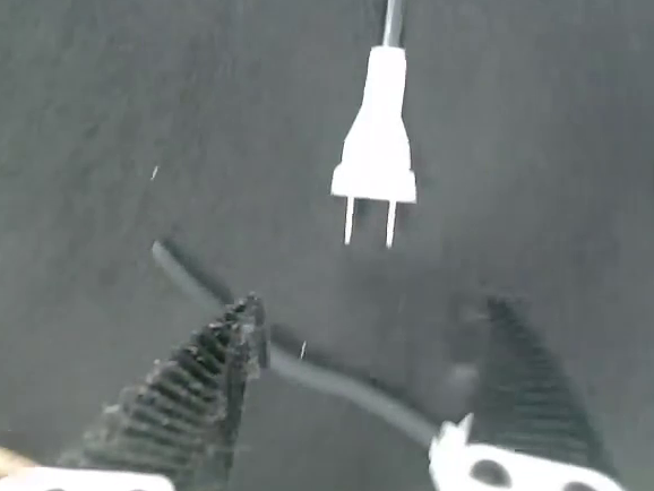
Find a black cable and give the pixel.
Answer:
(328, 377)

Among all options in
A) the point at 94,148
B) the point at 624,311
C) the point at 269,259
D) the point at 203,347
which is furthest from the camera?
the point at 624,311

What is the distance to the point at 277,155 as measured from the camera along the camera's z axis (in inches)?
6.18

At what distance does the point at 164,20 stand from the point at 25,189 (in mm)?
65

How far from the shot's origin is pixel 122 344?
17.4 centimetres

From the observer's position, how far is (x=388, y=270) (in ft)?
0.579

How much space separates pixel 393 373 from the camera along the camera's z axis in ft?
0.632

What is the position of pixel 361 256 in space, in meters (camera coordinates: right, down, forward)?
(0.012, 0.004, 0.173)

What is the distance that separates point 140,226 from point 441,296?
104 mm

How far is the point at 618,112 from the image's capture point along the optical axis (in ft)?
0.544

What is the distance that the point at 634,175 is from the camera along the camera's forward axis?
0.175m

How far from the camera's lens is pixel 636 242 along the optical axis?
0.607 feet

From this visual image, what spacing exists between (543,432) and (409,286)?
0.095m

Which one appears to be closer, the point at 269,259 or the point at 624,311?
the point at 269,259

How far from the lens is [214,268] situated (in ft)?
0.551

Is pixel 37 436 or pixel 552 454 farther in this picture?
pixel 37 436

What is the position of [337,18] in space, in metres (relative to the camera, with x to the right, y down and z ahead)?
(0.003, -0.064, 0.145)

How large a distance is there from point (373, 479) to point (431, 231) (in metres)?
0.107
